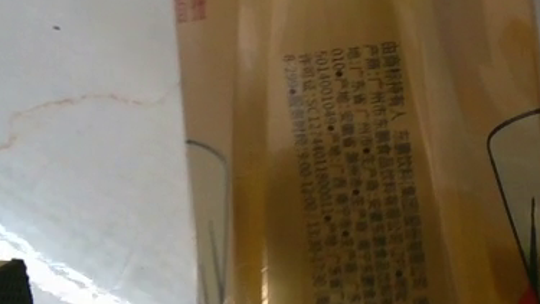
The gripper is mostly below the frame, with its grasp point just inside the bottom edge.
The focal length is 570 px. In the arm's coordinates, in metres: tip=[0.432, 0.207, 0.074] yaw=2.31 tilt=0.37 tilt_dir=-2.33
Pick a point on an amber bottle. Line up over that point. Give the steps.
Amber bottle: at (372, 160)
Spot straight below the gripper: (304, 290)
Gap right in the picture ≈ 0.010 m
Gap up in the picture ≈ 0.024 m
Picture right, in the arm's axes = (cos(yaw), sin(yaw)) = (cos(2.31), sin(2.31)) = (-0.674, 0.739)
Picture up, in the arm's axes = (-sin(yaw), cos(yaw)) = (-0.739, -0.674)
Move = gap right × picture right + gap up × picture up = 0.010 × (-0.674, 0.739) + 0.024 × (-0.739, -0.674) = (-0.024, -0.009) m
Goal = tip + move = (0.432, 0.207) + (-0.024, -0.009) = (0.408, 0.198) m
Length of the move = √((-0.024)² + (-0.009)²) = 0.026 m
Lined up to begin with (within 0.02 m)? 0.026 ≥ 0.02, so no
